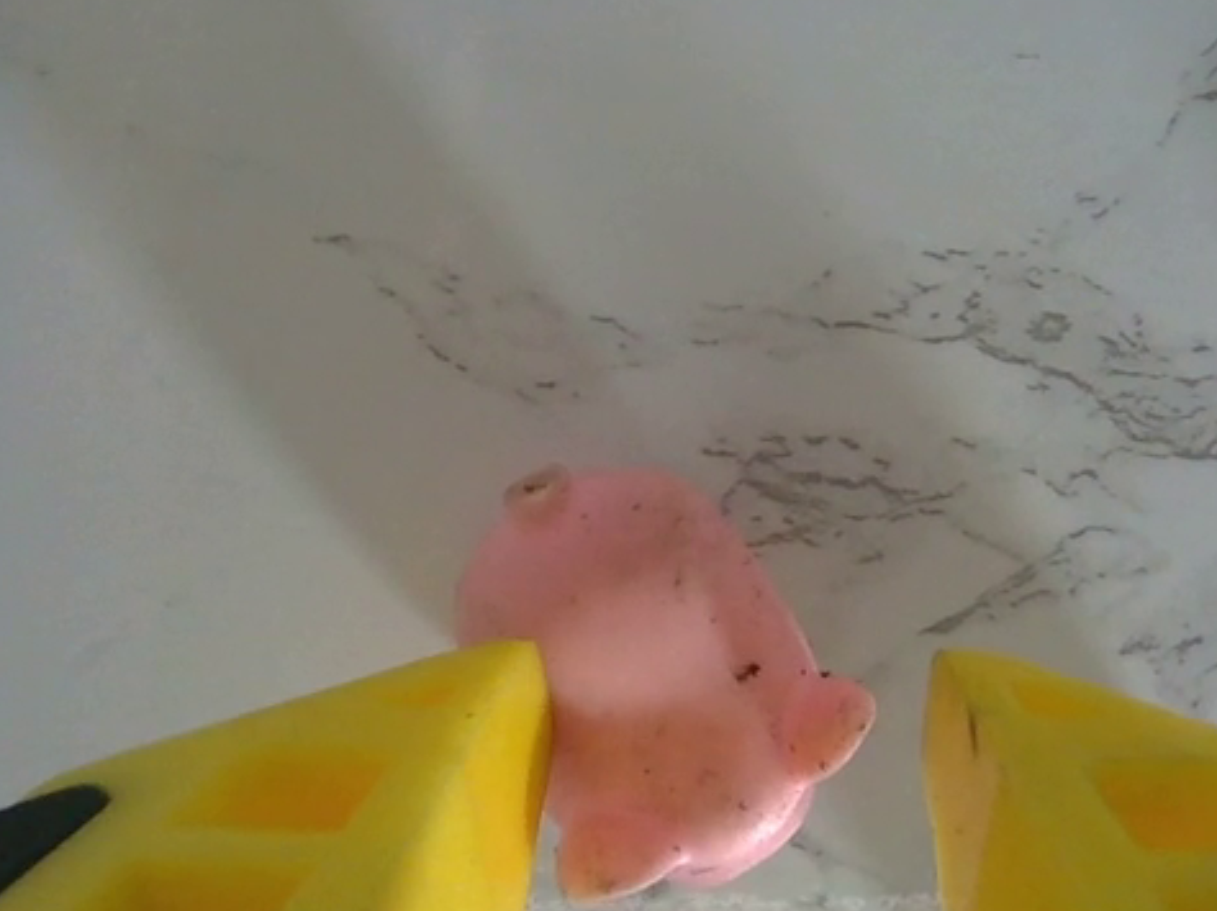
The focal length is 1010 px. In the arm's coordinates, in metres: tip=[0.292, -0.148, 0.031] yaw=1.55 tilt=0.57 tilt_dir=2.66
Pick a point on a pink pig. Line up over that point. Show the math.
Pink pig: pixel (699, 722)
Spot straight below the gripper: (737, 697)
Offset right in the image ≈ -0.004 m
Offset up in the image ≈ -0.002 m
Image right, in the arm's axes = (cos(yaw), sin(yaw)) = (cos(1.55), sin(1.55)) = (0.021, 1.000)
Image up, in the arm's axes = (-sin(yaw), cos(yaw)) = (-1.000, 0.021)
Move = offset right · image right + offset up · image up = -0.004 · (0.021, 1.000) + (-0.002) · (-1.000, 0.021) = (0.002, -0.004) m
Goal = tip + move = (0.292, -0.148) + (0.002, -0.004) = (0.294, -0.152) m
Length of the move = √(0.002² + (-0.004)²) = 0.004 m
Already lined up (within 0.02 m)? 0.004 < 0.02, so yes
